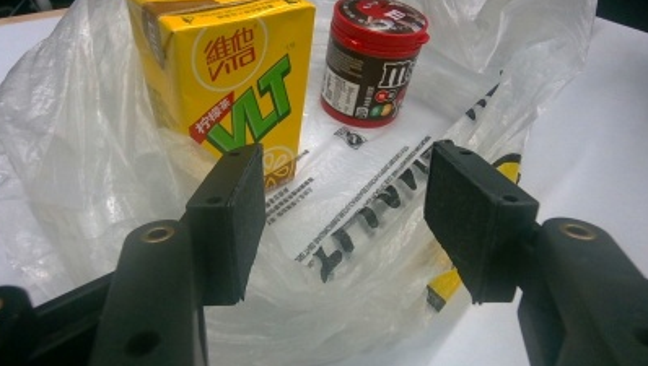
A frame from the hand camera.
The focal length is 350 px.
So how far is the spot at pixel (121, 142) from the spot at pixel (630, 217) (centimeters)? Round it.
31

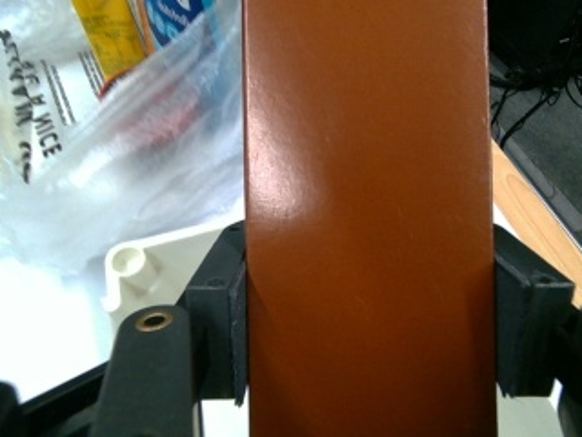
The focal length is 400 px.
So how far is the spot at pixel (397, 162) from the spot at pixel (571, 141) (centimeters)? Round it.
160

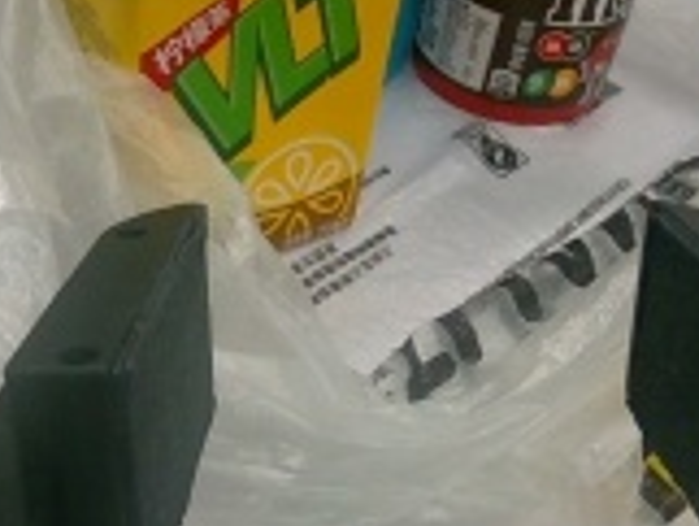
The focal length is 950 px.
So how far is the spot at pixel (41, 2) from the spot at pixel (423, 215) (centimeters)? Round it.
12

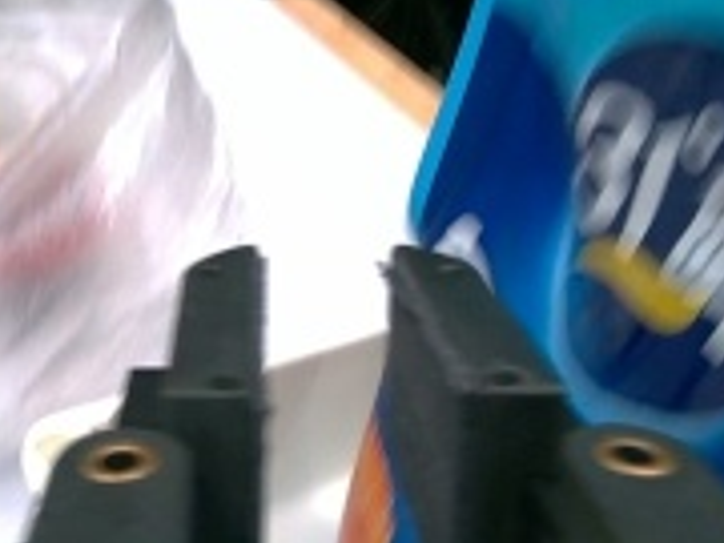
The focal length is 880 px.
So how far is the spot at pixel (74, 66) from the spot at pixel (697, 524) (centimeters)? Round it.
44

